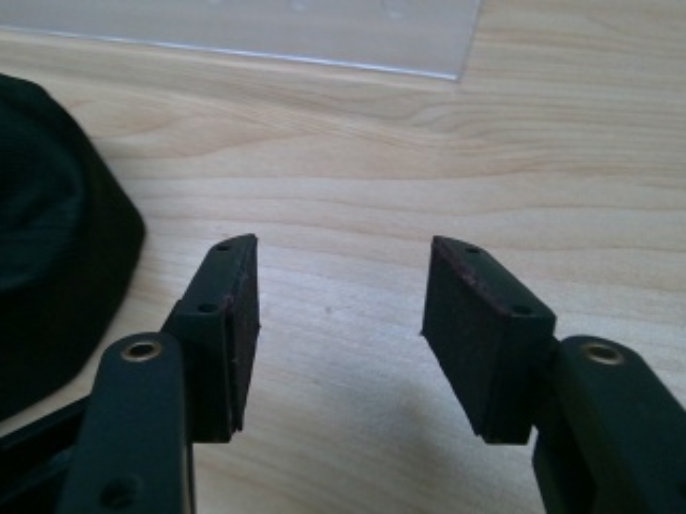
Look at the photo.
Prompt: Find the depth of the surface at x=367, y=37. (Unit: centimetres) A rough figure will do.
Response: Approximately 20 centimetres.

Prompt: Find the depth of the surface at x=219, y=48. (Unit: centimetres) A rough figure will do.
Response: Approximately 22 centimetres.

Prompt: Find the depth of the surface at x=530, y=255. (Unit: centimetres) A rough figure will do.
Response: Approximately 16 centimetres.

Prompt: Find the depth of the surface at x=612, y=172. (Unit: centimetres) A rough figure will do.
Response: Approximately 17 centimetres.

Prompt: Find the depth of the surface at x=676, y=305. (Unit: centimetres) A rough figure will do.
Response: Approximately 15 centimetres.

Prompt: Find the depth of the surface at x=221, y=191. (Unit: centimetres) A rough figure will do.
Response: Approximately 18 centimetres.

